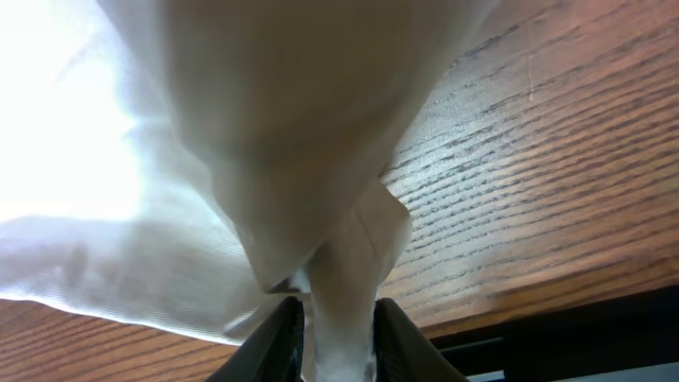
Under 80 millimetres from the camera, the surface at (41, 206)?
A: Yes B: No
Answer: B
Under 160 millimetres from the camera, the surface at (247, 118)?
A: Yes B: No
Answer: A
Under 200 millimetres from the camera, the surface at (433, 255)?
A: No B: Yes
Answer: B
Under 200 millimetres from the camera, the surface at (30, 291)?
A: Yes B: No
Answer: A
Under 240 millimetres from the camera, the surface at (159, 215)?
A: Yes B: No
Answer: A
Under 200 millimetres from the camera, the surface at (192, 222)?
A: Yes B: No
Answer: A
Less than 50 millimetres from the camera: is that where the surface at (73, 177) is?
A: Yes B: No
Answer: B
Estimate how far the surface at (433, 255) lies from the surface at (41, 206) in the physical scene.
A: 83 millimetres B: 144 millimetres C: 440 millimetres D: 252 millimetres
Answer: B
